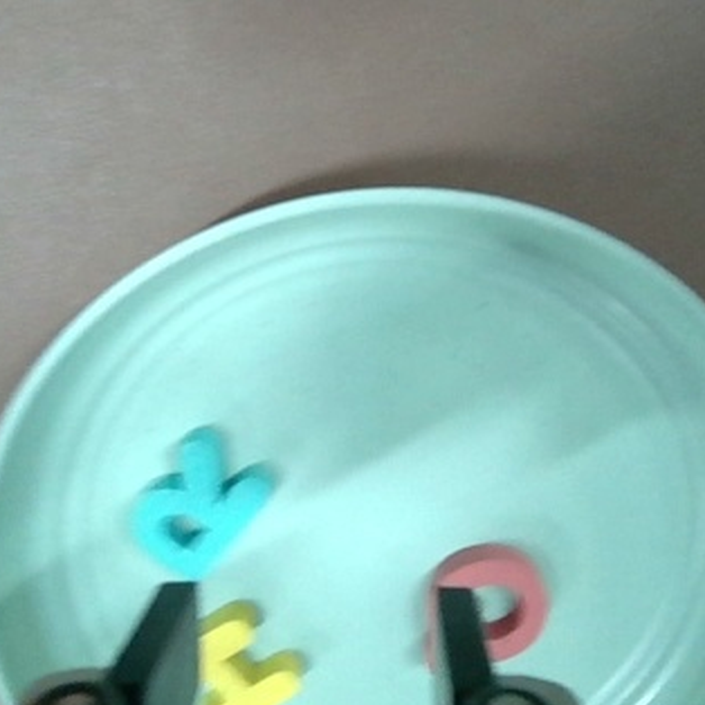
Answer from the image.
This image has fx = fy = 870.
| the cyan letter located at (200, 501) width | 2.5 cm. |
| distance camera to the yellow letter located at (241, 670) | 23.3 cm. |
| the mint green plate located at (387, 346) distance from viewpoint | 21.2 cm. |
